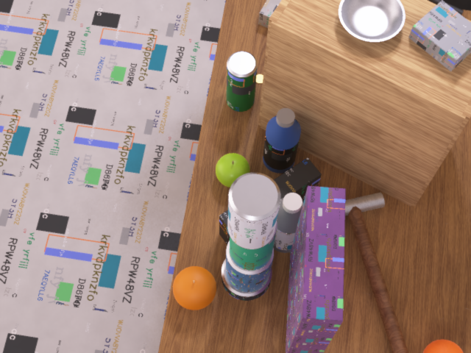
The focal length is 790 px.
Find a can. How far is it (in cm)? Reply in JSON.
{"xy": [253, 209], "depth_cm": 98.3}
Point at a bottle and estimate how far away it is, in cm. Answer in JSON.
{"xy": [287, 221], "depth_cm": 125.1}
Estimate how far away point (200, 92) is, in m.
2.443
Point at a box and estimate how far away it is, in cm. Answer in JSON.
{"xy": [316, 272], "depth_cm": 104.5}
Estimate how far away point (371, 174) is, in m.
1.388
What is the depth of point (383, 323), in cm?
130.8
